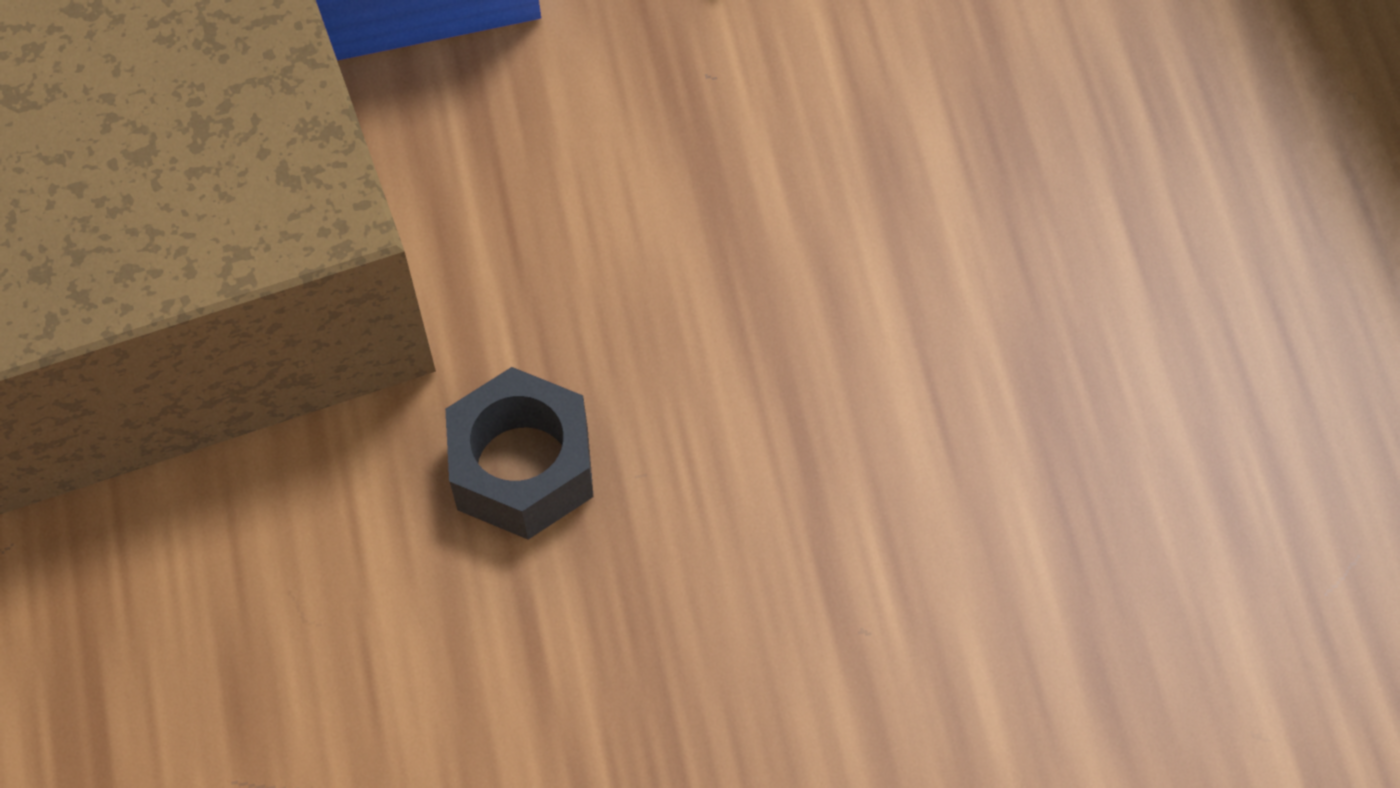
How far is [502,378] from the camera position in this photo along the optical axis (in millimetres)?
339

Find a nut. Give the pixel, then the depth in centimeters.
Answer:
[503,414], 34.2 centimeters

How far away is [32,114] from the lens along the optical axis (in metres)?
0.329

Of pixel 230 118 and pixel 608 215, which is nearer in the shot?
pixel 230 118

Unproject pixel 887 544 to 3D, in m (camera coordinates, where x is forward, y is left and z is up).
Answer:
(0.338, -0.026, -0.021)

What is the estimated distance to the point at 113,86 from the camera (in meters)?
0.331

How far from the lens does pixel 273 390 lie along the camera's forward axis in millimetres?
339

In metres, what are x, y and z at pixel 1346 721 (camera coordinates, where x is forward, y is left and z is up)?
(0.325, -0.086, -0.044)

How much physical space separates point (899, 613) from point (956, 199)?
0.219 feet

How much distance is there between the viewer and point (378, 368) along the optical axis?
344 mm

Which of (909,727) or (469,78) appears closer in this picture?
(909,727)

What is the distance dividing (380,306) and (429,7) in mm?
61

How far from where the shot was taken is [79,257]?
1.047ft

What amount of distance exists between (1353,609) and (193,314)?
161 millimetres

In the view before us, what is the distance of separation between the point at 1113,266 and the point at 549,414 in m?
0.086

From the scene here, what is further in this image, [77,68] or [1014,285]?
[1014,285]

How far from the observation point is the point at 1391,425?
13.56 inches

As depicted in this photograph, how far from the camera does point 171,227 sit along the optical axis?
321 mm
